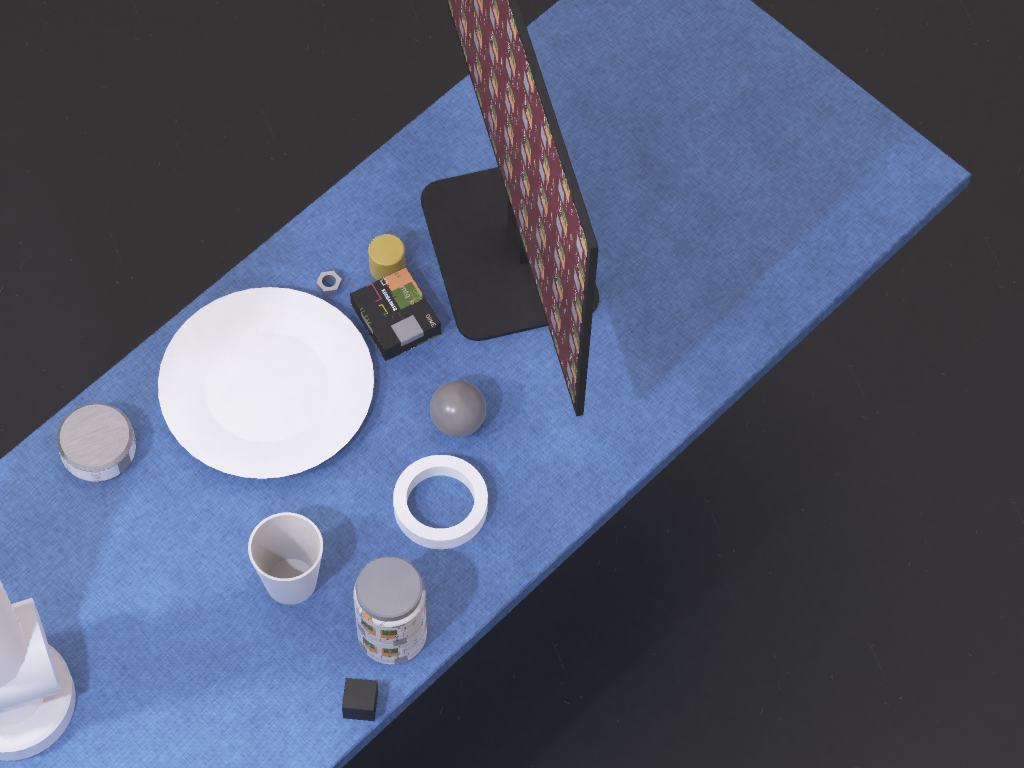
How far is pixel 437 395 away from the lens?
2.809 meters

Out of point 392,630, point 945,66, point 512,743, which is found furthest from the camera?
point 945,66

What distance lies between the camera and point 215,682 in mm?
2705

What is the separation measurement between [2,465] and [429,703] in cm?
77.7

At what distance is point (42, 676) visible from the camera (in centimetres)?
254.9

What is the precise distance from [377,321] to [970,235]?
1.170 metres

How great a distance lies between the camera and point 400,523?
2.777 m

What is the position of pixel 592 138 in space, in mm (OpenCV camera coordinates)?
(97, -296, 3031)

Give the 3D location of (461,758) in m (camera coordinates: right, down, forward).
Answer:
(-0.066, 0.493, 3.313)

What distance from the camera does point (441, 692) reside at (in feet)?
11.007

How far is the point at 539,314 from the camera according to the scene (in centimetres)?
290.7

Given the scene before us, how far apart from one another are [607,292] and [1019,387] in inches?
35.27

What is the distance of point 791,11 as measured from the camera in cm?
387.4

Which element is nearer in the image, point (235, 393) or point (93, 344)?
point (235, 393)

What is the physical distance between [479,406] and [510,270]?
206mm

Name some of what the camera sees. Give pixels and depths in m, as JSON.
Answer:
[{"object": "nut", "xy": [329, 277], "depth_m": 2.929}]

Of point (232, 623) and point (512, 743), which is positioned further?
point (512, 743)

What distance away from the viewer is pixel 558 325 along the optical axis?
269.4 centimetres
